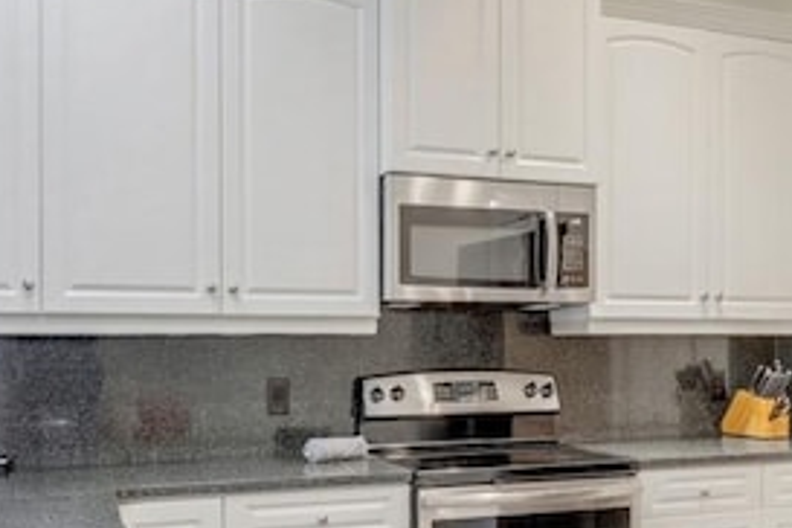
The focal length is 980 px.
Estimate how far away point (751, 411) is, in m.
3.65
